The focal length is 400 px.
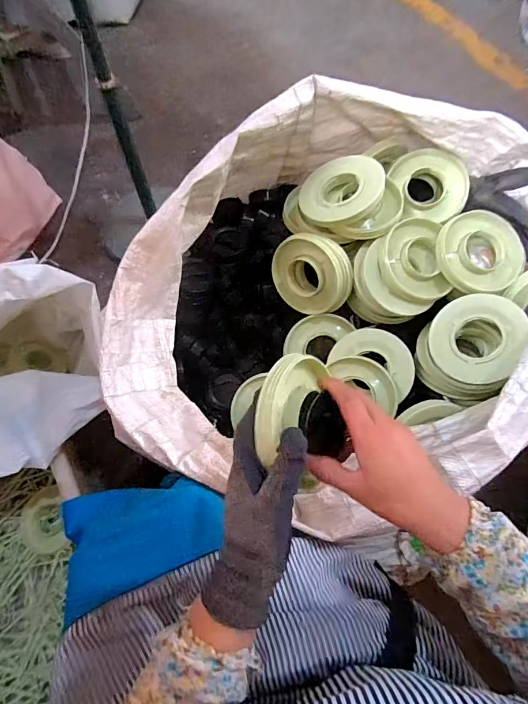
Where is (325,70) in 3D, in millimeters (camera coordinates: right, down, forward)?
(247, -1123, 1596)

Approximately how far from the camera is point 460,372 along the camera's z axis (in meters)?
0.590

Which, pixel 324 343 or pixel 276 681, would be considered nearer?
pixel 276 681

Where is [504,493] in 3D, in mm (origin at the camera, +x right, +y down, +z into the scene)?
(607, 357, 1010)

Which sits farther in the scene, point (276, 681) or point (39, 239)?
point (39, 239)

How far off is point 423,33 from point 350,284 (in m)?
1.979

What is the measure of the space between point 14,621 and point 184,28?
2.297 m

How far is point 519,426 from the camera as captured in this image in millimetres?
488

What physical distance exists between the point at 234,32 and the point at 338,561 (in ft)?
7.314

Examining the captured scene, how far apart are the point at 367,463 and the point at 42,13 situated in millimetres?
1653

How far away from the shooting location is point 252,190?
29.32 inches

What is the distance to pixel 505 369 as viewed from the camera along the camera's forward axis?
55.1 cm

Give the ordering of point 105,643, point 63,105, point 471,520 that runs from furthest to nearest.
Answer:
1. point 63,105
2. point 105,643
3. point 471,520

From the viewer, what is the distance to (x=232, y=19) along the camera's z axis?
1844 millimetres

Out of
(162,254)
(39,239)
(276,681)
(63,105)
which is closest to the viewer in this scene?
(276,681)

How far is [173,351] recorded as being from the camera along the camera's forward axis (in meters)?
0.633

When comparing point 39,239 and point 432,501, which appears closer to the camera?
point 432,501

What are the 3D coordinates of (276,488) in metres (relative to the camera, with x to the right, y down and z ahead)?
(0.010, 0.106, 0.312)

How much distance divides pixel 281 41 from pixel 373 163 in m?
1.682

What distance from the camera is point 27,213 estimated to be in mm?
1111

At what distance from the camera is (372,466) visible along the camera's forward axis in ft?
1.093

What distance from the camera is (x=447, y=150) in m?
0.631

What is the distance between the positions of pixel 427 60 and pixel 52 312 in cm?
180.8
